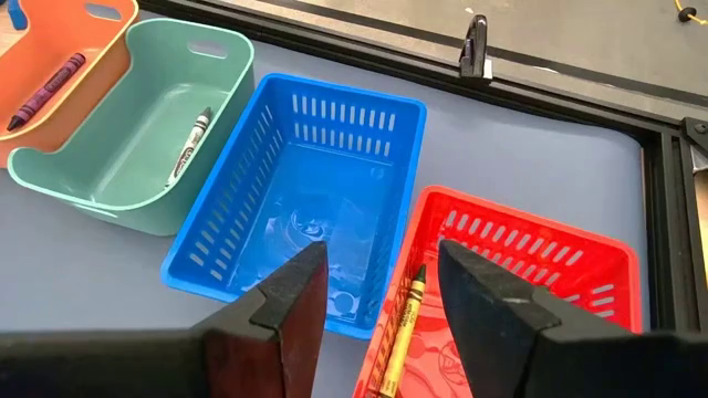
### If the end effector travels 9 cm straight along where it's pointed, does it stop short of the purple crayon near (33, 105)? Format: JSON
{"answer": true}

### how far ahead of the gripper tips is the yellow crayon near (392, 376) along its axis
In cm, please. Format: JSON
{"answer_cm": 5.3}

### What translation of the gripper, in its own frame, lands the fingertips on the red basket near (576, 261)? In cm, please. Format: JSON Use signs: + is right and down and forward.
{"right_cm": 11.4, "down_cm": 4.7, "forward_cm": 7.9}

